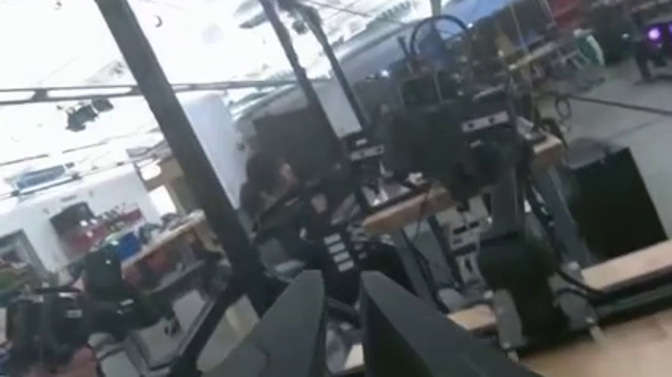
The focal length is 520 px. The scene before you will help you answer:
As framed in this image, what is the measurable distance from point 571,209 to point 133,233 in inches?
149.96

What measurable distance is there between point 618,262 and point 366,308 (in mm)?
872

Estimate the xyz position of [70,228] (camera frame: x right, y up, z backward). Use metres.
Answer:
(-2.438, -0.369, -4.529)

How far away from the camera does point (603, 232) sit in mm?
2647

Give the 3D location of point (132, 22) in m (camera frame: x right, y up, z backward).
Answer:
(-0.298, 0.241, -0.738)

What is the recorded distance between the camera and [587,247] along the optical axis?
265.8 cm

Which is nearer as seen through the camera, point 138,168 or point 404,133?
point 404,133

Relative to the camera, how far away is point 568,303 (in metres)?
0.711

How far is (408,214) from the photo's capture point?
2.135 m

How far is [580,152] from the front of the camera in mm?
2798

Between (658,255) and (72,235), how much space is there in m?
4.738

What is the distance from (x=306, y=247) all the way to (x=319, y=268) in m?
0.114

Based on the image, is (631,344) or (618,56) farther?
(618,56)

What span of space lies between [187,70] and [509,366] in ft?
15.795

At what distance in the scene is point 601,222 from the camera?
104.00 inches

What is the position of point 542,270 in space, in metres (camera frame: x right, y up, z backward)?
(0.268, -0.107, -0.685)

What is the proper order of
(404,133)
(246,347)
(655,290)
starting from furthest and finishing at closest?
(655,290) → (404,133) → (246,347)

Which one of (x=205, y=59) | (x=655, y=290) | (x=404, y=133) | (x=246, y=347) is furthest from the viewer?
(x=205, y=59)

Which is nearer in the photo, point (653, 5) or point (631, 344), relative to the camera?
point (631, 344)

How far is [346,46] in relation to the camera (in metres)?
4.778

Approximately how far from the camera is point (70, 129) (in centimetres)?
465.7

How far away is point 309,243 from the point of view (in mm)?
2381

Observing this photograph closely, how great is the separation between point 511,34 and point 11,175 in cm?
482.8
